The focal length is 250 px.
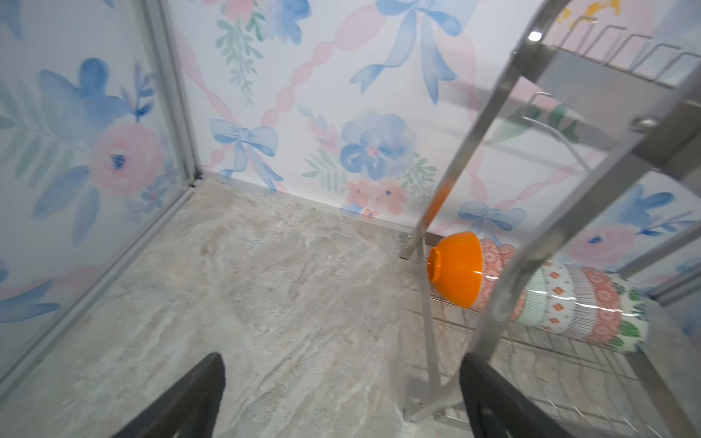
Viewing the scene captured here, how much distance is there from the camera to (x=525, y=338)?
0.448 m

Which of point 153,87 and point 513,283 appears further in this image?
point 153,87

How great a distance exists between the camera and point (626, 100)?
0.499 ft

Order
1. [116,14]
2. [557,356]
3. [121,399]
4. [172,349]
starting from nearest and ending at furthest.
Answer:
[121,399], [172,349], [116,14], [557,356]

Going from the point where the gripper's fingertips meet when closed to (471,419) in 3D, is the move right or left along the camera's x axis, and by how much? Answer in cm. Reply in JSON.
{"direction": "right", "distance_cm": 4.5}

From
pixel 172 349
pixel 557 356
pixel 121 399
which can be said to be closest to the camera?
pixel 121 399

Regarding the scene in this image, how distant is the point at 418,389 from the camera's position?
13.80 inches

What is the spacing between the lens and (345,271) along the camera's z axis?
46.1 centimetres

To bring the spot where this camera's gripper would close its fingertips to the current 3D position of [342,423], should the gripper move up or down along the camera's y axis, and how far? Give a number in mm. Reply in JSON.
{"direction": "down", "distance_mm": 181}

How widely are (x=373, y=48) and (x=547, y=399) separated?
23.18 inches

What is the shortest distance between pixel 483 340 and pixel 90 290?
0.533 meters

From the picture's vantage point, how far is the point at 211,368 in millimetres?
85

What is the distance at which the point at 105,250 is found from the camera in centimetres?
41.9

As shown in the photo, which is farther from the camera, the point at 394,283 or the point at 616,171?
the point at 394,283

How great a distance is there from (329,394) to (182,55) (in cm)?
56.8

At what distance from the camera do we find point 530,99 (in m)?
0.418

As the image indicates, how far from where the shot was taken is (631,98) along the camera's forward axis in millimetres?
150

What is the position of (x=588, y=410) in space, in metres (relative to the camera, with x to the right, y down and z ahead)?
(0.383, 0.273, 0.384)

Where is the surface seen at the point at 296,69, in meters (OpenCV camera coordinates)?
(-0.085, -0.253, 0.430)

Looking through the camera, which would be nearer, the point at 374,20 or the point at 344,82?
the point at 374,20

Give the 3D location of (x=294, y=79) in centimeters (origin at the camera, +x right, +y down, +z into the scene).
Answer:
(-9.1, -24.3, 44.0)

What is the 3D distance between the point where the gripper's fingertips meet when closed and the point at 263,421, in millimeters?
275

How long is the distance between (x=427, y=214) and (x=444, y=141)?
0.150 metres

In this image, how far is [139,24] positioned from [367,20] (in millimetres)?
354

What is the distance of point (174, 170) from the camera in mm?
540

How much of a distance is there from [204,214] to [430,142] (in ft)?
1.513

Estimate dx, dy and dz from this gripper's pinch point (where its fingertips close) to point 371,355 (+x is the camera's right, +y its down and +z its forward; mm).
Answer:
(41, 134, 275)
